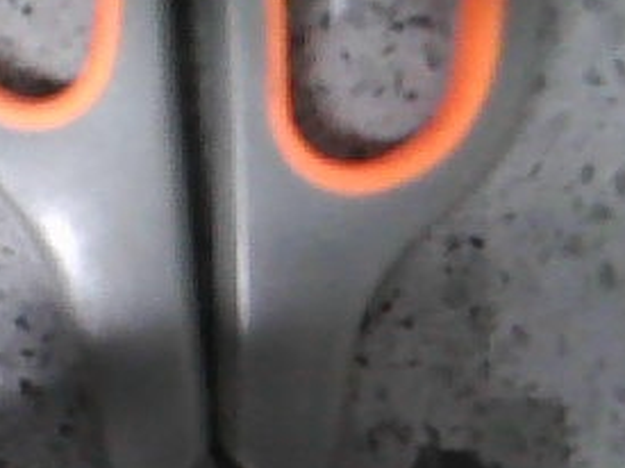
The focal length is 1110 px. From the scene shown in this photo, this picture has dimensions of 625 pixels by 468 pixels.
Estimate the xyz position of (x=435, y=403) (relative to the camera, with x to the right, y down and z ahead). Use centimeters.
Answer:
(1.4, 1.9, 12.9)

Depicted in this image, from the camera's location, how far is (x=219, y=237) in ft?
0.384

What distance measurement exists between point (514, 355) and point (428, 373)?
0.010 m

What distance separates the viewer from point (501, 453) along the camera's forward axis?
0.431 feet

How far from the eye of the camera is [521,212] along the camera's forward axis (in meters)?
0.129

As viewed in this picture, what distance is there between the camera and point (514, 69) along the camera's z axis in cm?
11.9

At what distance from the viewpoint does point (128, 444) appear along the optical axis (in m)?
0.118

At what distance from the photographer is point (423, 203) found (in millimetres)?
118

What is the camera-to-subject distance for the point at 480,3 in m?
0.118

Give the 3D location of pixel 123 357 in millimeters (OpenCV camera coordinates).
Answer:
(-20, 13, 115)

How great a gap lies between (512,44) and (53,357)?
0.059 metres

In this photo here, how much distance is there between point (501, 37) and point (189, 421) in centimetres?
5.1

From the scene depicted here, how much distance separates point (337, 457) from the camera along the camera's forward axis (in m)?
0.127

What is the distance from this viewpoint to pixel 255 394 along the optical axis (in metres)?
0.118

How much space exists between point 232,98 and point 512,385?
0.047 m

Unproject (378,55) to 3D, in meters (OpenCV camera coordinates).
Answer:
(0.007, -0.019, 0.122)

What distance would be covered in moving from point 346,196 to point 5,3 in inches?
1.61
